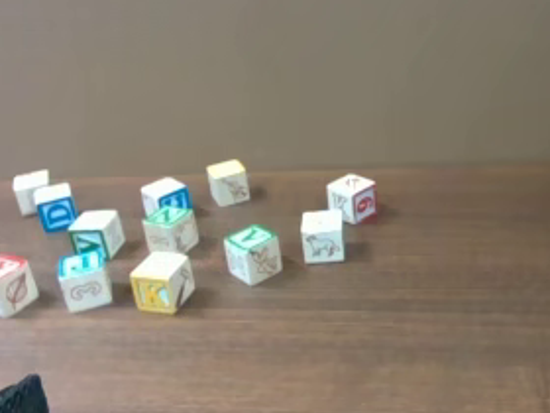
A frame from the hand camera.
Does the pale letter cube at (254, 256) measure wider than 20mm across? Return JSON. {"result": true}
What's the distance from my viewpoint to the pale letter cube at (254, 256), in millimeters? Return JSON. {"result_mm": 464}
